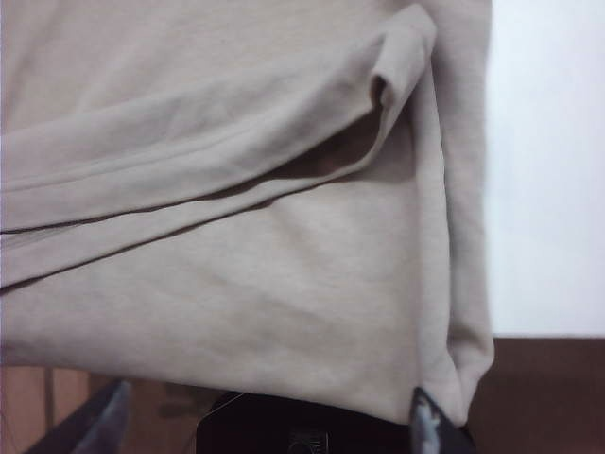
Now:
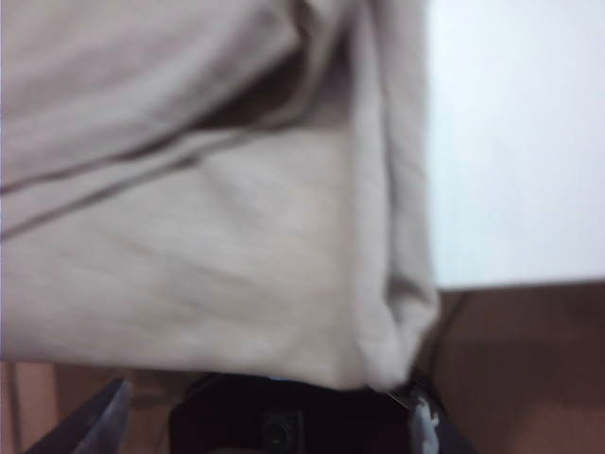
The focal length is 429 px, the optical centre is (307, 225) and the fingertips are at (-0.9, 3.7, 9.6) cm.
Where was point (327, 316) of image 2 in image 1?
[389, 355]
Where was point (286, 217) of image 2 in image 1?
[353, 260]
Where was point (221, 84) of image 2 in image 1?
[301, 142]
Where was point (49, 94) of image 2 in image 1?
[141, 138]
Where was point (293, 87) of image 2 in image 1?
[364, 146]
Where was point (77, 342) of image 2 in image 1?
[156, 360]
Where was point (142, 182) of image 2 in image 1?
[222, 220]
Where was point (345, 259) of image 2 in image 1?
[407, 303]
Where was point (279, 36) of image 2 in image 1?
[355, 103]
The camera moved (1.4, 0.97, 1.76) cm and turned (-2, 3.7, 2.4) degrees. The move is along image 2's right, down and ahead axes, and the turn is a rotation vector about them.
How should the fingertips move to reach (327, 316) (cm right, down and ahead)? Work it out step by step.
Match in image 1: (389, 355)
Lens distortion: small
Without the rotation = (389, 355) rotated by (2, -3.7, -2.4) degrees = (365, 335)
Parallax in x = 365 − 327 = 38 px
Pixels from centre = 365 − 307 = 58 px
Depth = (focal length × move right − pixels from centre × move ahead) ÷ parallax = (429 × 1.4 − 58 × 1.76) ÷ 38 = (600.6 − 102.08) ÷ 38 = 498.52 ÷ 38 = 13.1 cm
Right of the camera = (x − centre x) × depth ÷ focal length = (327 − 307) × 13.1 ÷ 429 = 0.6 cm
Down from the camera = (y − centre y) × depth ÷ focal length = (316 − 225) × 13.1 ÷ 429 = 2.8 cm
From the fingertips = (right, down, depth) − fingertips = (0.6, 2.8, 13.1) − (-0.9, 3.7, 9.6) = (1.5, -0.9, 3.5) cm
Between the fingers? no
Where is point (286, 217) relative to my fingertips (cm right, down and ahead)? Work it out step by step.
Match in image 1: (353, 260)
Lens distortion: small
Without the rotation = (353, 260) rotated by (2, -3.7, -2.4) degrees = (326, 243)
Parallax in x = 326 − 286 = 40 px
Pixels from centre = 326 − 307 = 19 px
Depth = (focal length × move right − pixels from centre × move ahead) ÷ parallax = (429 × 1.4 − 19 × 1.76) ÷ 40 = (600.6 − 33.44) ÷ 40 = 567.16 ÷ 40 = 14.2 cm
Right of the camera = (x − centre x) × depth ÷ focal length = (286 − 307) × 14.2 ÷ 429 = -0.7 cm
Down from the camera = (y − centre y) × depth ÷ focal length = (217 − 225) × 14.2 ÷ 429 = -0.3 cm
From the fingertips = (right, down, depth) − fingertips = (-0.7, -0.3, 14.2) − (-0.9, 3.7, 9.6) = (0.2, -4.0, 4.6) cm
Between the fingers? no
